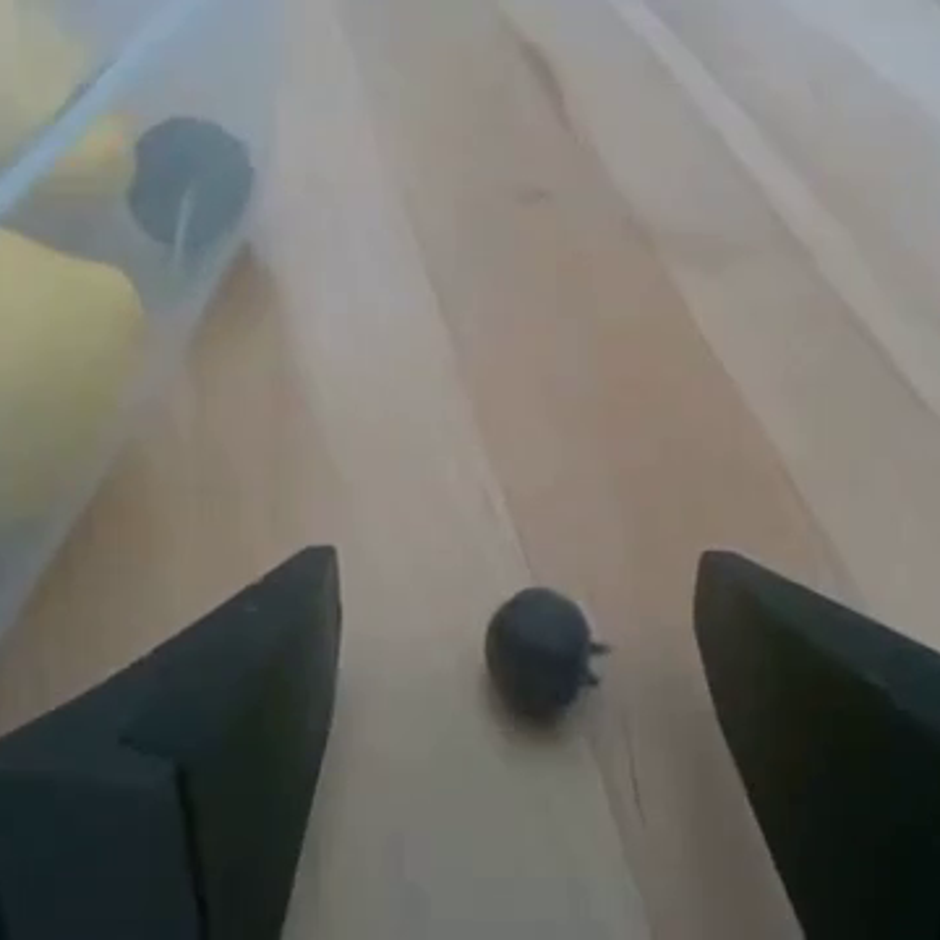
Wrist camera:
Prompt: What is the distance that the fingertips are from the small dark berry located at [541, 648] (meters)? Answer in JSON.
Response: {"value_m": 0.011}

